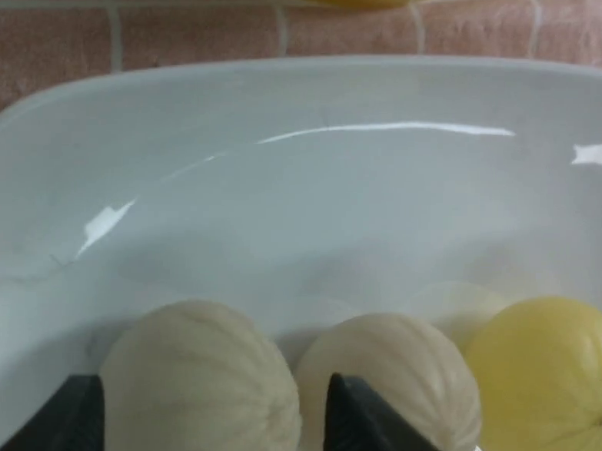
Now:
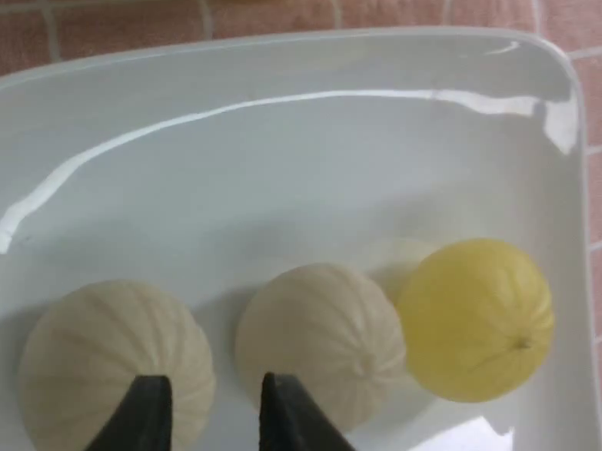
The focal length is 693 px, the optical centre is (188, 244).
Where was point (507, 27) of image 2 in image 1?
[593, 64]
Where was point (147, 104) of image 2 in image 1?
[213, 121]
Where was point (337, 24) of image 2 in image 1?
[419, 47]
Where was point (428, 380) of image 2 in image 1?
out of view
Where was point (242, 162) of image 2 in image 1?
[308, 192]
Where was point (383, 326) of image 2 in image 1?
[459, 393]
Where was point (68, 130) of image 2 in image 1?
[124, 145]
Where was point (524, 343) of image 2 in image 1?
out of view
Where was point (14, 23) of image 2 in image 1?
[74, 20]
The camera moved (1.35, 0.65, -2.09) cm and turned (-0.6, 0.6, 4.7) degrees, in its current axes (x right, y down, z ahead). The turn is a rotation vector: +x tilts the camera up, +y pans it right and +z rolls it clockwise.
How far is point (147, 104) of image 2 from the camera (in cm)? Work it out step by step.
In image 1: (213, 121)
Lens distortion: small
With the camera's turn undone = (213, 121) rotated by (0.6, -0.6, -4.7) degrees = (195, 112)
Disparity in x = 195 − 147 = 48 px
Pixels from centre = 195 − 188 = 7 px
Depth = (focal length × move right − pixels from centre × move ahead) ÷ disparity = (693 × 1.35 − 7 × (-2.09)) ÷ 48 = (935.55 − (-14.63)) ÷ 48 = 950.18 ÷ 48 = 19.8 cm
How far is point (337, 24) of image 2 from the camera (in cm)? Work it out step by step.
In image 1: (419, 47)
Lens distortion: small
With the camera's turn undone = (419, 47) rotated by (0.6, -0.6, -4.7) degrees = (395, 22)
Disparity in x = 395 − 337 = 58 px
Pixels from centre = 395 − 188 = 207 px
Depth = (focal length × move right − pixels from centre × move ahead) ÷ disparity = (693 × 1.35 − 207 × (-2.09)) ÷ 58 = (935.55 − (-432.63)) ÷ 58 = 1368.18 ÷ 58 = 23.6 cm
